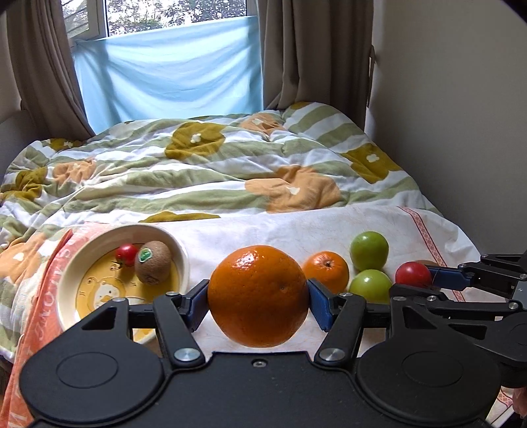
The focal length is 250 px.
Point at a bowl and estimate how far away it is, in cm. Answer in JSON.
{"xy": [92, 252], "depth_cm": 31.1}
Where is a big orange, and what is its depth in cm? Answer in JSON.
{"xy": [259, 295], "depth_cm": 11.8}
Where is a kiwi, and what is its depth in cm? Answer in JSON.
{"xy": [152, 257], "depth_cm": 27.7}
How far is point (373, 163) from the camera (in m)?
0.824
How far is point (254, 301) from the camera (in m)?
0.117
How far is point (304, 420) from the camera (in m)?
0.040
